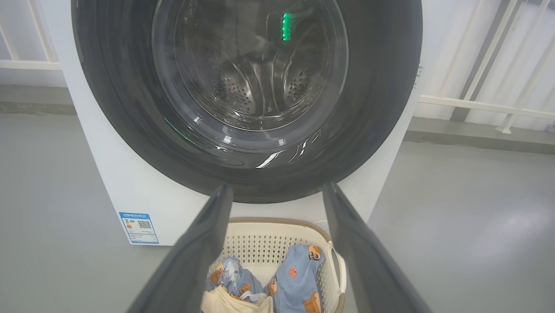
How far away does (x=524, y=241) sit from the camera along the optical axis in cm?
72.3

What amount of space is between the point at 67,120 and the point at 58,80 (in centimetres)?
37.9

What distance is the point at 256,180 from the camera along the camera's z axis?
43.6 cm

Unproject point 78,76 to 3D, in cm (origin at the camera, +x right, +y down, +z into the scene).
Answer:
(-31.8, -12.7, 37.2)

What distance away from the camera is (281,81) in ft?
1.408

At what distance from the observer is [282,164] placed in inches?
17.00

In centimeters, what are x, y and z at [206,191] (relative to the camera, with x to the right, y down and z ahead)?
(-13.5, 6.8, 44.7)

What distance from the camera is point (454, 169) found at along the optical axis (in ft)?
3.598

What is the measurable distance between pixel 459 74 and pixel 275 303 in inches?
63.21

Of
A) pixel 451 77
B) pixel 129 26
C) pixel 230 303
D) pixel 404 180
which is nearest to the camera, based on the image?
pixel 129 26

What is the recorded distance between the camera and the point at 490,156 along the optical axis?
50.36 inches

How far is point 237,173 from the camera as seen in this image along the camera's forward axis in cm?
43.5

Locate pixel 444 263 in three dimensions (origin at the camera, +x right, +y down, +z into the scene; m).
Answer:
(0.489, 0.314, 0.631)

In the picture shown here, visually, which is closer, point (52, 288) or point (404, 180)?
point (52, 288)

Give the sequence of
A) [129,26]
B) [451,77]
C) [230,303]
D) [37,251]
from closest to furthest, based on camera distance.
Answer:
[129,26] < [230,303] < [37,251] < [451,77]

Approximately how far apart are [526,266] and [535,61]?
4.338 ft

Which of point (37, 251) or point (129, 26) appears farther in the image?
point (37, 251)

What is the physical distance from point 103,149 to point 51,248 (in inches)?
15.00

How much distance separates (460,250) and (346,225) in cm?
85.4

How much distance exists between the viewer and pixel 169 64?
383 millimetres

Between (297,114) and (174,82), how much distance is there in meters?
0.223

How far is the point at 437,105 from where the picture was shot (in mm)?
1511
